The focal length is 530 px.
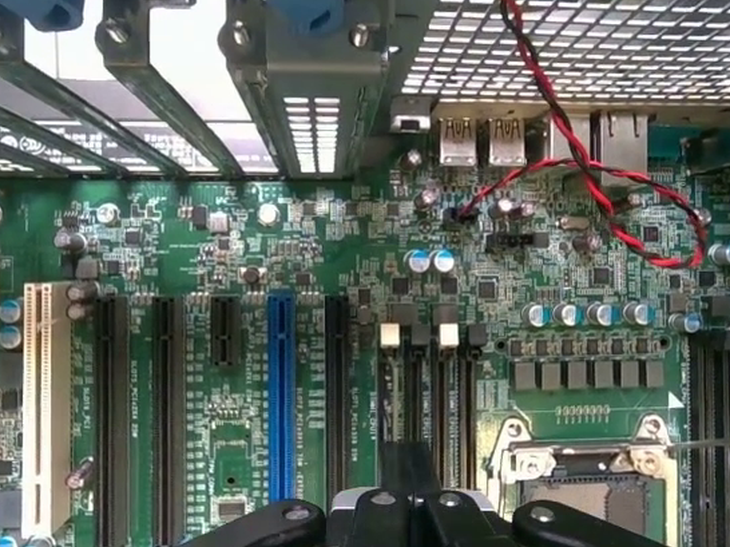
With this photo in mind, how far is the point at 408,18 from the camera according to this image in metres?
0.112

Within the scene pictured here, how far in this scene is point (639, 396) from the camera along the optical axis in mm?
208

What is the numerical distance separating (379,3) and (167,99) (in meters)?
0.048

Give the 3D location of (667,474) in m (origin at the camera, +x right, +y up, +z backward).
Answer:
(0.119, -0.079, -0.207)

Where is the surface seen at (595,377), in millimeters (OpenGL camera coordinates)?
(87, -40, -200)

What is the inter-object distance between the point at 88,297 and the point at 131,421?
0.158 feet

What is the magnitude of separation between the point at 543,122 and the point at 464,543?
144 millimetres

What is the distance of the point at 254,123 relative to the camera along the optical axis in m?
0.122

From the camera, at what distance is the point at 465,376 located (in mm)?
198

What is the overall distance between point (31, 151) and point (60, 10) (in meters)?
0.092

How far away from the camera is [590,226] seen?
8.11 inches

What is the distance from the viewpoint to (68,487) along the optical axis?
0.181m

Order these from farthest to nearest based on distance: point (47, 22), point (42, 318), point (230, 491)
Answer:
point (230, 491) > point (42, 318) > point (47, 22)

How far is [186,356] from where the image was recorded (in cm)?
19.6

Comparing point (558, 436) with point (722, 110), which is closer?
point (722, 110)

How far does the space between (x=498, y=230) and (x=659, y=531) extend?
13.6 cm

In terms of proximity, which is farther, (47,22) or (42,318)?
(42,318)

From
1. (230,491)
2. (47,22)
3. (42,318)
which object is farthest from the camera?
(230,491)

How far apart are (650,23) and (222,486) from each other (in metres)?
0.196

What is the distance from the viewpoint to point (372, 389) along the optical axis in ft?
0.657

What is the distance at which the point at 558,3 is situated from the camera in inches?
4.22

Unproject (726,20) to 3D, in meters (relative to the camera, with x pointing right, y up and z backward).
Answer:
(0.081, 0.056, -0.115)
